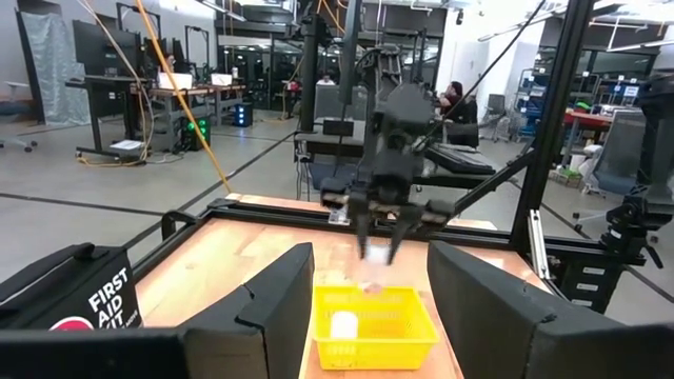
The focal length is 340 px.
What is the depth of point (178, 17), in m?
4.89
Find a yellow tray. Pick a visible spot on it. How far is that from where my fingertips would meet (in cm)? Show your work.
Where the fingertips would meet: at (371, 252), depth ≈ 11.0 cm
Yellow tray: at (394, 342), depth ≈ 39.4 cm
Ahead = object depth − fingertip depth = 39.4 − 11.0 = 28.4 cm
Right of the fingertips ≈ 5.3 cm
Down from the fingertips ≈ 15.5 cm
Distance = √(ahead² + right² + down²) = √(28.4² + 5.3² + 15.5²) = 32.8 cm
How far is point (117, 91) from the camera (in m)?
3.74
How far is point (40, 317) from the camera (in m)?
0.29
